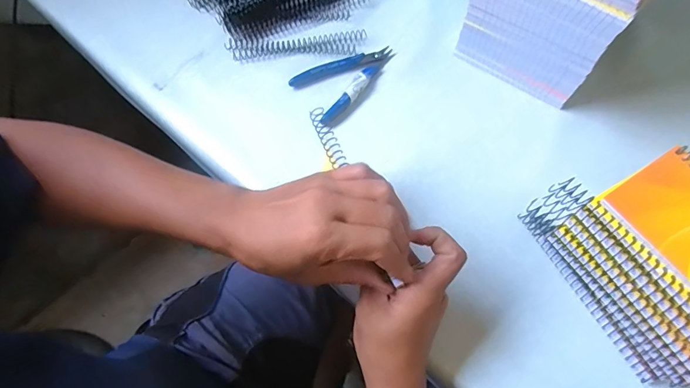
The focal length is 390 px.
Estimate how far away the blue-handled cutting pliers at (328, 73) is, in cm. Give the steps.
Edges: (289, 85), (392, 50)
Actual span across the view ≈ 12.0 cm
Span in the image = sqrt((392 - 289)^2 + (85 - 50)^2) = 109 px
Distance from the camera = focal length * actual span / span in the image = 390 * 12.0 / 109 = 42.9 cm
